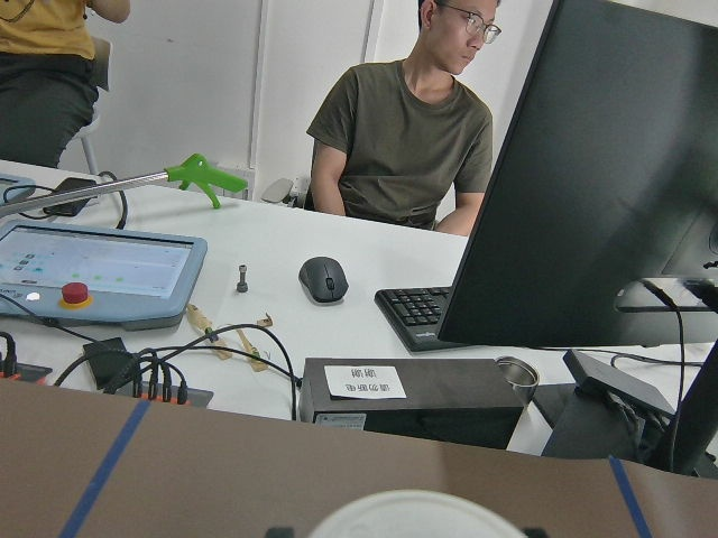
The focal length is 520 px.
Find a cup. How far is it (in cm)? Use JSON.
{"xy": [522, 376], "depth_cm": 64.6}
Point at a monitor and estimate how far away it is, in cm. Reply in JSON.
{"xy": [601, 201], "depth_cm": 44.9}
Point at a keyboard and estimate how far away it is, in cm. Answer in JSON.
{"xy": [412, 311], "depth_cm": 77.6}
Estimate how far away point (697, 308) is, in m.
0.56
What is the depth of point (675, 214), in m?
0.47
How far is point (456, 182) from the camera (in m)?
1.47
